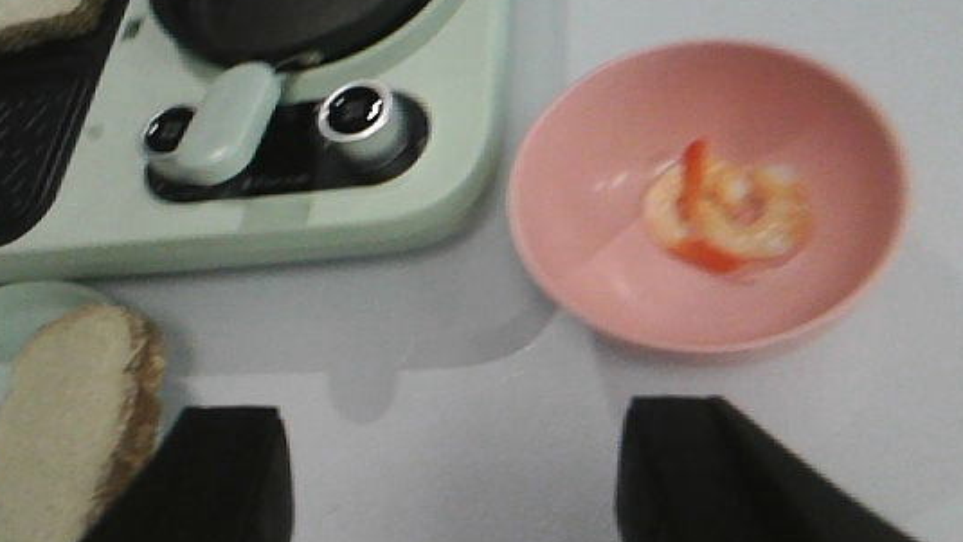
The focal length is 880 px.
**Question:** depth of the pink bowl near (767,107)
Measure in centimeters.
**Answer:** 33.9

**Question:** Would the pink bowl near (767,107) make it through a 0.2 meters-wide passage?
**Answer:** yes

